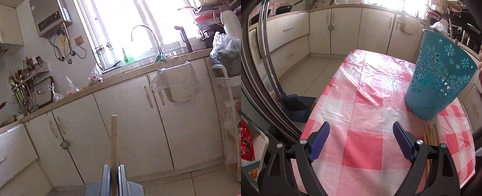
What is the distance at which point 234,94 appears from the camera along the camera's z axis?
0.817 meters

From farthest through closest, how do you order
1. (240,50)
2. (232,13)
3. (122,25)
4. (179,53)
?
(122,25), (179,53), (232,13), (240,50)

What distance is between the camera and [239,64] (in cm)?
62.2

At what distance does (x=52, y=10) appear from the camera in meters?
1.443

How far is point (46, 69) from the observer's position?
169.7 cm

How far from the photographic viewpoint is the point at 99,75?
140.7cm

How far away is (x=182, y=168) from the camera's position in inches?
39.82

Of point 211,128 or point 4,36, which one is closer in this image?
point 211,128

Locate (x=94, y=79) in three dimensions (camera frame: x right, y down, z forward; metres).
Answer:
(-0.212, -0.155, 1.380)

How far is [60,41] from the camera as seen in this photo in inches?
63.91

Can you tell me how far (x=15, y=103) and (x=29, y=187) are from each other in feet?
3.474

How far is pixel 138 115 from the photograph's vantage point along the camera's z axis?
103.0 centimetres

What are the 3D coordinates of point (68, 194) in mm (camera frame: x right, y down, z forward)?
(-456, 821, 1231)

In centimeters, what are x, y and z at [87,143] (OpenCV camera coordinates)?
(-23.7, 31.7, 114.3)

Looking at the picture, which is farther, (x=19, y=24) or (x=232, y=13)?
(x=19, y=24)

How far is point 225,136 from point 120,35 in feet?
4.157

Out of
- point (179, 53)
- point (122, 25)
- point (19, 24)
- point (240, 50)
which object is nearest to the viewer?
point (240, 50)

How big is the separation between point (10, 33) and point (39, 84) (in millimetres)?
768

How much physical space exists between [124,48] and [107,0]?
59.5cm

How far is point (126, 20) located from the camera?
1541 millimetres

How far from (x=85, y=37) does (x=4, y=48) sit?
862mm

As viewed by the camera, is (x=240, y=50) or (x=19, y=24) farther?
(x=19, y=24)

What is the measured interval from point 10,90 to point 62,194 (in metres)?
1.366
